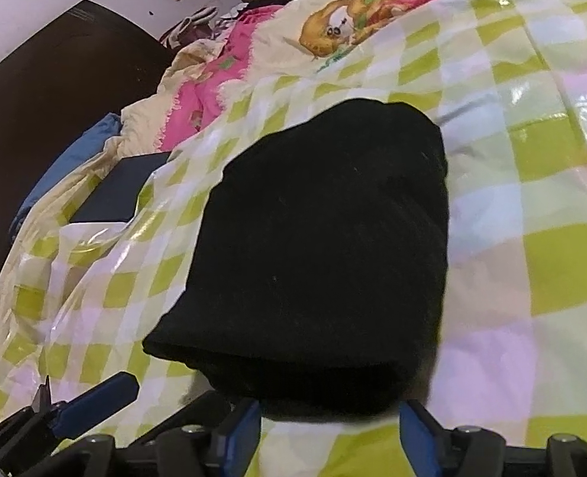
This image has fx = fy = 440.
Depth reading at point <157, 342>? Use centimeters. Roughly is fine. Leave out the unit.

29

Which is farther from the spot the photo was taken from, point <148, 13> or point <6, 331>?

point <148, 13>

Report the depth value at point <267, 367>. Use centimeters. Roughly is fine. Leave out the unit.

24

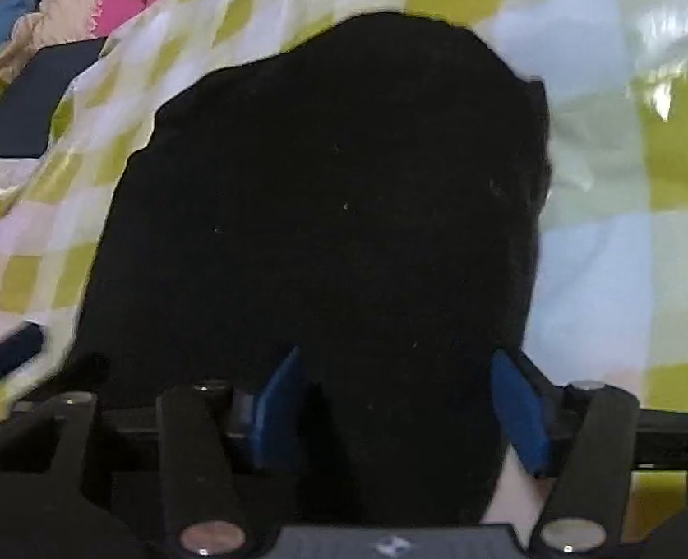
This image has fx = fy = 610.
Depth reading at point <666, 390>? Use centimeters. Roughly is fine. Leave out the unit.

15

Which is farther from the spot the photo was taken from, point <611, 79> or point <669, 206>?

point <611, 79>

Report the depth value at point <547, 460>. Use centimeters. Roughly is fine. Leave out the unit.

9

